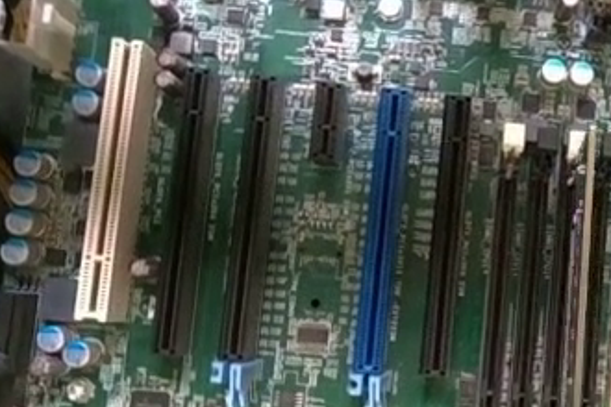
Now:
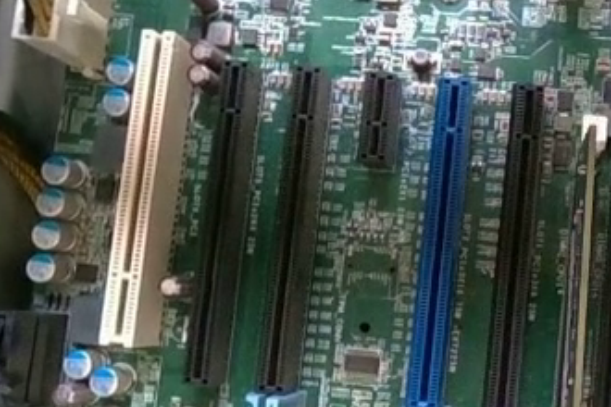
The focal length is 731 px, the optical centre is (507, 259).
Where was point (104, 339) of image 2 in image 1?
[79, 315]
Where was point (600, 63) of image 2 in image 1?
[519, 78]
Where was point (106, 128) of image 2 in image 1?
[74, 125]
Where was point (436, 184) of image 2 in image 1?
[379, 179]
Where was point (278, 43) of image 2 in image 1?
[235, 53]
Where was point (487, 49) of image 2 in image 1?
[422, 63]
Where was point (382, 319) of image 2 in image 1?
[330, 296]
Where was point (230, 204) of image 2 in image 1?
[194, 195]
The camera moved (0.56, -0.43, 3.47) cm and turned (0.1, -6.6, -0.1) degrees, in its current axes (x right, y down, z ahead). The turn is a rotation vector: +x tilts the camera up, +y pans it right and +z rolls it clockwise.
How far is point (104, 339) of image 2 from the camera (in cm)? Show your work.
Match in image 1: (79, 315)
Lens distortion: small
With the camera's turn undone = (79, 315) rotated by (-0.1, 6.6, 0.1) degrees = (185, 312)
Disparity in x = 185 - 104 = 81 px
Pixels from centre = 185 - 507 = -322 px
Depth = (focal length * move right - pixels from centre * move ahead) / disparity = (731 * 0.56 - (-322) * 3.47) / 81 = (409.36 - (-1117.34)) / 81 = 1526.7 / 81 = 18.8 cm
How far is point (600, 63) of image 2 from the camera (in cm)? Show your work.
Match in image 1: (519, 78)
Lens distortion: small
With the camera's turn undone = (519, 78) rotated by (-0.1, 6.6, 0.1) degrees = (604, 78)
Disparity in y = 78 - 63 = 15 px
Pixels from centre = 78 - 259 = -181 px
Depth = (focal length * move down - pixels from centre * move ahead) / disparity = (731 * (-0.43) - (-181) * 3.47) / 15 = (-314.33 - (-628.07)) / 15 = 313.74 / 15 = 20.9 cm
